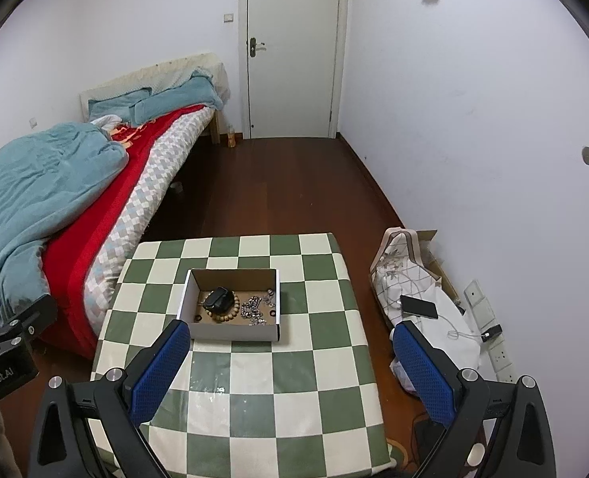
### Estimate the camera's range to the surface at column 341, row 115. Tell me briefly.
About 85.8 in from the camera.

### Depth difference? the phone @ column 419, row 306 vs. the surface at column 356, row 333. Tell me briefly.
Close to 12.3 in.

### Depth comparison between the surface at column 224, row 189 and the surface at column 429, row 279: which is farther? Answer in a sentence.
The surface at column 224, row 189 is the more distant one.

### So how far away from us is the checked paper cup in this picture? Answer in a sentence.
I can't answer that: there isn't a checked paper cup in the photo.

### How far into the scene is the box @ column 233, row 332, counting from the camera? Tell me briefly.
Approximately 15.7 in.

